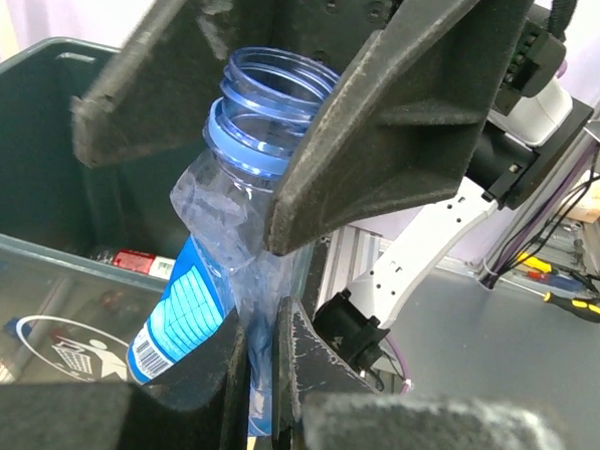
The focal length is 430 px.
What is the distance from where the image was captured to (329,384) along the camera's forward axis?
0.253 feet

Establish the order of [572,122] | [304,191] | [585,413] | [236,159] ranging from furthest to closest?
[585,413], [572,122], [236,159], [304,191]

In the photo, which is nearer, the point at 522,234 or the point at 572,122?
the point at 572,122

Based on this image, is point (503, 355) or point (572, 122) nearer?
point (572, 122)

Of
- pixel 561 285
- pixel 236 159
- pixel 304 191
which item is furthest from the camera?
pixel 561 285

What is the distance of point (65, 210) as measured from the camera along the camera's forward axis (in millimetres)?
520

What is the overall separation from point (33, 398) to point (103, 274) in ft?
0.809

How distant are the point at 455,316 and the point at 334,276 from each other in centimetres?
21.9

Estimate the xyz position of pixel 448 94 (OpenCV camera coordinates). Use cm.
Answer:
(4.4, -3.8, 12.8)

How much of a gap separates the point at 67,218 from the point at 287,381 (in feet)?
1.743

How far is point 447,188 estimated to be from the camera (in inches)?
5.44

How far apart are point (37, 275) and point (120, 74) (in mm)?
230

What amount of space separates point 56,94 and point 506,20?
47.8 cm

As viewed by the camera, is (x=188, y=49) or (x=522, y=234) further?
(x=522, y=234)

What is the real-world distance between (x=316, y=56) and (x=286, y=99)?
5.9 centimetres

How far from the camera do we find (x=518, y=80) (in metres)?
0.274

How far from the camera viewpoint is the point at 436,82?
126mm

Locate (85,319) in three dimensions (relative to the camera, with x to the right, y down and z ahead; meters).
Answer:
(-0.159, 0.071, 0.318)

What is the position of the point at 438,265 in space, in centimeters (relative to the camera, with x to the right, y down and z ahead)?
(26.0, 7.7, 81.6)

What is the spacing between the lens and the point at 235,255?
119 mm

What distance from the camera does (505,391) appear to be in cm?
65.9

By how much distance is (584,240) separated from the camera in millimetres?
968

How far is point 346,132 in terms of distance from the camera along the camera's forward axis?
0.086 meters
